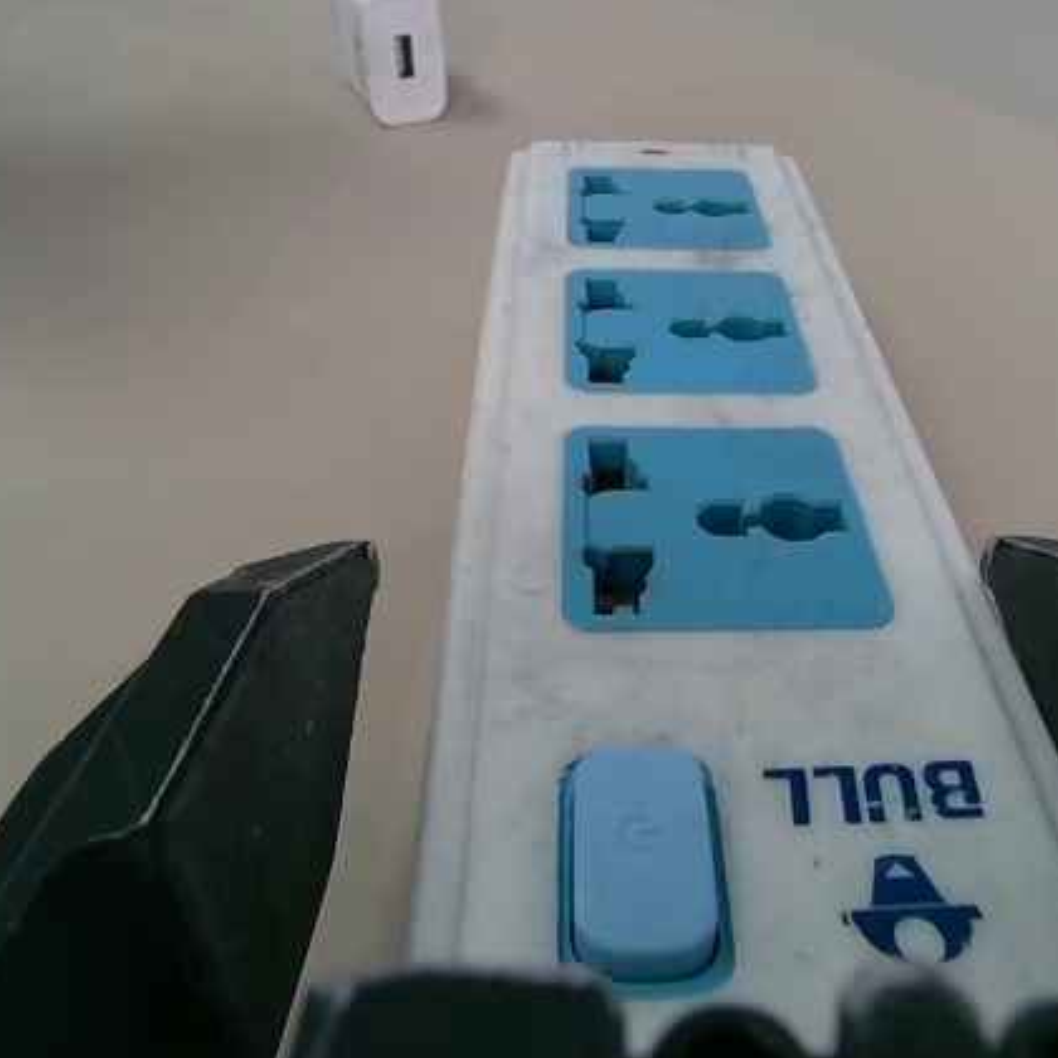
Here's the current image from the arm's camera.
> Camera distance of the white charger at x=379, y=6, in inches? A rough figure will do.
Close to 10 inches.
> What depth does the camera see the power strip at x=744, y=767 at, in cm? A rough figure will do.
It's about 8 centimeters away.
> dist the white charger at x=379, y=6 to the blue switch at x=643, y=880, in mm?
Around 255 millimeters, point to point.
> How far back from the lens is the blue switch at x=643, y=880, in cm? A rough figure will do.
Approximately 7 centimeters.
